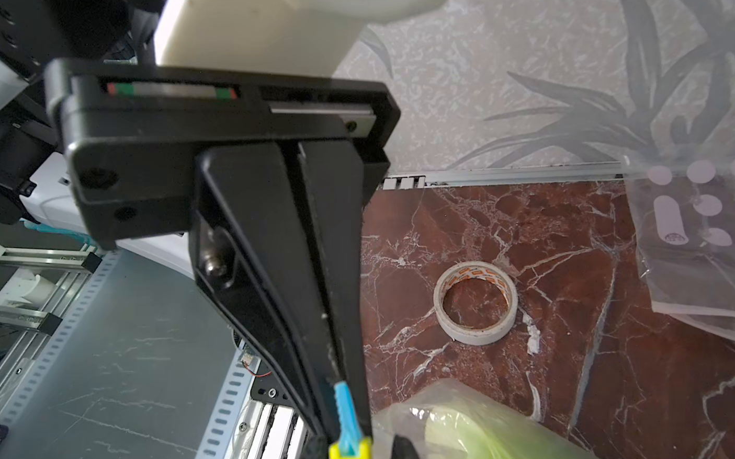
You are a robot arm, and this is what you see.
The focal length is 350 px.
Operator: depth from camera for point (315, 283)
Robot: It's about 0.094 m away.
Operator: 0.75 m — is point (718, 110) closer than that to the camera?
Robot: Yes
